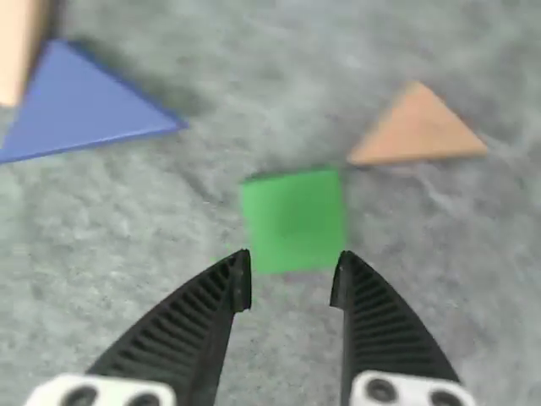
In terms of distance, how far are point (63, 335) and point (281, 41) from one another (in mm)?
153

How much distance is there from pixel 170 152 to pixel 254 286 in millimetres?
65

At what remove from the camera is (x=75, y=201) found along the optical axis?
147mm

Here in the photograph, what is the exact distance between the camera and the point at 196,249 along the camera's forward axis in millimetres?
155

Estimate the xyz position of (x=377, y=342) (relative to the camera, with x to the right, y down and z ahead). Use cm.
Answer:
(2.5, 3.3, 8.8)

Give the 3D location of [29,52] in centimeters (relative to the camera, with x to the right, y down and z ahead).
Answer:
(-7.4, -4.5, 12.0)

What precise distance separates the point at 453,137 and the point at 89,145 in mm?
123

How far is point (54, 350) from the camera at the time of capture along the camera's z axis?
0.571 ft

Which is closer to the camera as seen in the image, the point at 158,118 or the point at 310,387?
the point at 158,118

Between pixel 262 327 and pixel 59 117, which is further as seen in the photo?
pixel 262 327

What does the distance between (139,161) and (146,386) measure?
0.088m

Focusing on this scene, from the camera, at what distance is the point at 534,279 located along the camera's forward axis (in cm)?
16.2

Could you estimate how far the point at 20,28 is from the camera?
0.114 metres

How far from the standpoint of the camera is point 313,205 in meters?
0.137

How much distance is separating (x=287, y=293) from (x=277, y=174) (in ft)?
0.179

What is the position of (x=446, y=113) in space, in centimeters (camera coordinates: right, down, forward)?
(6.1, -2.9, 13.1)

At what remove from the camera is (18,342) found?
0.565 ft

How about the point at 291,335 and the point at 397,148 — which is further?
the point at 291,335

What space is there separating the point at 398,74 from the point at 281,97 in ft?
0.132

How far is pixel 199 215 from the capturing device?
0.490 ft

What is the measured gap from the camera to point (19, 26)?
114 millimetres
